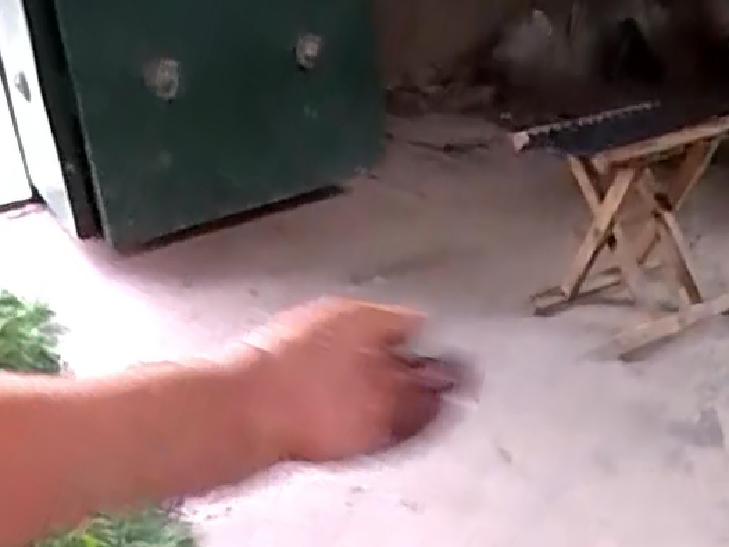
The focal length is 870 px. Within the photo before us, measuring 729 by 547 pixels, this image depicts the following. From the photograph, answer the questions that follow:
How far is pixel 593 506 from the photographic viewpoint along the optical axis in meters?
1.045

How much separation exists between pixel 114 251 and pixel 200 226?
0.296 m

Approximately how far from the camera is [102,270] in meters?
1.864

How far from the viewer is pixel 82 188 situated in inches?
69.59

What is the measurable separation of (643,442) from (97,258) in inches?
46.59

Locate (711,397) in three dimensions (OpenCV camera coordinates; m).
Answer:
(0.495, 0.177, 1.224)

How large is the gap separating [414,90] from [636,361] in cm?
140.6

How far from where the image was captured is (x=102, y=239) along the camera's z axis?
182.3cm

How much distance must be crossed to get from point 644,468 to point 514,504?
0.178m

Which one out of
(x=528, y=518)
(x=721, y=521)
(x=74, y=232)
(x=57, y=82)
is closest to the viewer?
(x=721, y=521)

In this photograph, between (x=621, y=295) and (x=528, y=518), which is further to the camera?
(x=621, y=295)

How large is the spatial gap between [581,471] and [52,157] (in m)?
1.161

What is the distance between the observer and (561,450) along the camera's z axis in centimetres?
118.0

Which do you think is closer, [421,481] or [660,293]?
[421,481]

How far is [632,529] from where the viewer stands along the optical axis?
101.2cm

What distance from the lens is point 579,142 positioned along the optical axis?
153.5 cm

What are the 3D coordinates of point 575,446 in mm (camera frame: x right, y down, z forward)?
(296, 243, 1211)

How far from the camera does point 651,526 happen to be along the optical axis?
1.001m

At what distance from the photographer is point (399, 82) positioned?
2.600m

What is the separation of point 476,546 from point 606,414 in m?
0.298

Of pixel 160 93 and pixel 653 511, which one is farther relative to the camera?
pixel 160 93

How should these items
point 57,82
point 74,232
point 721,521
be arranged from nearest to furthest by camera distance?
point 721,521, point 57,82, point 74,232

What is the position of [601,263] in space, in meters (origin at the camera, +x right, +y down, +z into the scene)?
(0.434, -0.019, 1.575)
